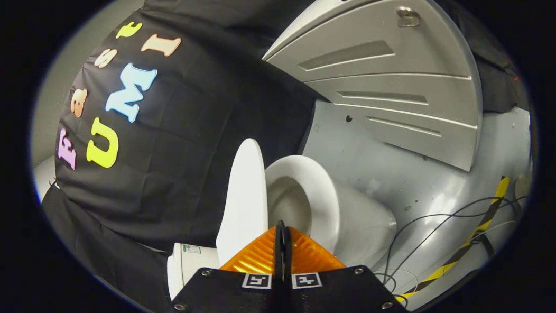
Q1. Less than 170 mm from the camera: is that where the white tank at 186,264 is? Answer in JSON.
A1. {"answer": false}

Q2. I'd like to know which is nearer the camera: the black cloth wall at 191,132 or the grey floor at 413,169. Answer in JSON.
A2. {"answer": "grey floor"}

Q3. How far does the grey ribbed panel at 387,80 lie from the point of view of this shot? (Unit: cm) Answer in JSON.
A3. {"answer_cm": 19.1}

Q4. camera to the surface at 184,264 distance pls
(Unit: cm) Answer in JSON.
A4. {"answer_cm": 39.2}

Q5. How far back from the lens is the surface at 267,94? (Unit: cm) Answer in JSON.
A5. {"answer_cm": 108.0}

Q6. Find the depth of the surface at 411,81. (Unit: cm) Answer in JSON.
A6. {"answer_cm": 15.2}

